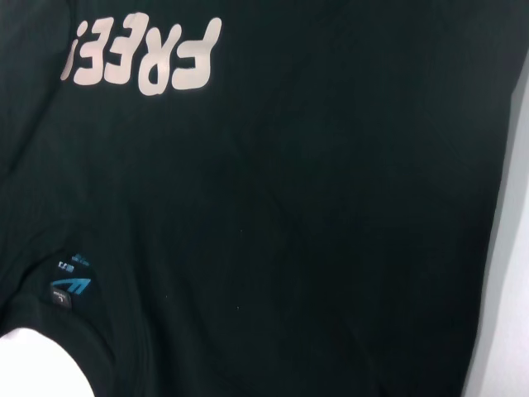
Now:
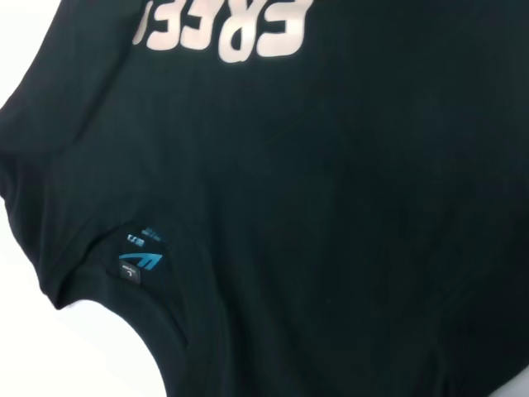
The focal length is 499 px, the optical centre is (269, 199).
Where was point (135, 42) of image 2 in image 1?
[62, 78]
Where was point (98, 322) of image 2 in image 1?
[34, 348]
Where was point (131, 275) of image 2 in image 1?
[62, 300]
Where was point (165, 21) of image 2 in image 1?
[90, 58]
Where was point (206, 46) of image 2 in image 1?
[127, 81]
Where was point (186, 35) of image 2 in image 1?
[109, 70]
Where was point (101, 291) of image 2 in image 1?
[35, 318]
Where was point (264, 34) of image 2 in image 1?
[177, 69]
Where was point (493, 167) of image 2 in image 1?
[364, 181]
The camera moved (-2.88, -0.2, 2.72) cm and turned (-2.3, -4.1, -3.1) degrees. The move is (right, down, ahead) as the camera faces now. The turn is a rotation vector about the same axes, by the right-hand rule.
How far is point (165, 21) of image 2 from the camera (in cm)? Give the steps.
In image 1: (90, 58)
Lens distortion: small
With the camera's turn undone = (90, 58) rotated by (2.3, 4.1, 3.1) degrees = (136, 31)
Shift in x = 136 - 165 = -29 px
Pixels from centre = 136 - 269 = -133 px
Depth = (focal length · move right - pixels from centre · move ahead) / shift = (499 · (-2.88) - (-133) · 2.72) / (-29) = (-1437.12 - (-361.76)) / (-29) = -1075.36 / (-29) = 37.1 cm
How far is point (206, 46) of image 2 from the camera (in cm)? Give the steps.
In image 1: (127, 81)
Lens distortion: small
With the camera's turn undone = (127, 81) rotated by (2.3, 4.1, 3.1) degrees = (171, 55)
Shift in x = 171 - 206 = -35 px
Pixels from centre = 171 - 269 = -98 px
Depth = (focal length · move right - pixels from centre · move ahead) / shift = (499 · (-2.88) - (-98) · 2.72) / (-35) = (-1437.12 - (-266.56)) / (-35) = -1170.56 / (-35) = 33.4 cm
